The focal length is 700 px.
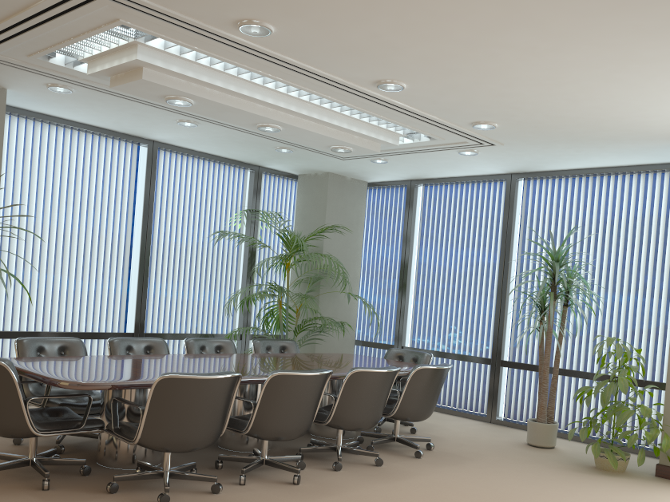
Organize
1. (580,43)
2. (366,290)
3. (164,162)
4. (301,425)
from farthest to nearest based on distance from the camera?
(366,290) → (164,162) → (301,425) → (580,43)

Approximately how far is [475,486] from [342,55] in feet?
11.1

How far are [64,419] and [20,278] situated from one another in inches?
115

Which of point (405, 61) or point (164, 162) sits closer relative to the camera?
point (405, 61)

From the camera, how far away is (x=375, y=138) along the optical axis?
6.85 metres

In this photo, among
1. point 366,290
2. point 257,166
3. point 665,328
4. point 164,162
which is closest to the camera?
point 665,328

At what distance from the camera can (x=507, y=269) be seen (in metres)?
8.50

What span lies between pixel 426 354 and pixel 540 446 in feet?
4.98

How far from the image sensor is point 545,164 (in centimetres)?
790

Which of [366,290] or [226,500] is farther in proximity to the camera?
[366,290]

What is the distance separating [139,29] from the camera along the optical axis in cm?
466

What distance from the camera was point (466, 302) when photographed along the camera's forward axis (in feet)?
29.4

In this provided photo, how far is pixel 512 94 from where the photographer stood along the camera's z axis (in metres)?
5.44

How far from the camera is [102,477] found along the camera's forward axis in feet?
16.0

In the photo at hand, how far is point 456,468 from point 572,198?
12.3 feet

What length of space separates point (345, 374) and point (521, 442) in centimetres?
251

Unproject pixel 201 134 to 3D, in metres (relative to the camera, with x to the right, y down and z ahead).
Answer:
(-1.45, -1.26, 7.79)

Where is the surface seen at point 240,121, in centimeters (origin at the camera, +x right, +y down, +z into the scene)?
(-82, -112, 623)

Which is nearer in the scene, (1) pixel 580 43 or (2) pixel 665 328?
(1) pixel 580 43

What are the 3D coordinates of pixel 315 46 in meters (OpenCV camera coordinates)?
(-0.13, -1.34, 4.74)

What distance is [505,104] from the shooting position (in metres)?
5.73

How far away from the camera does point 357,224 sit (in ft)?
32.7

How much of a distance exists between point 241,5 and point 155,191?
4.72m
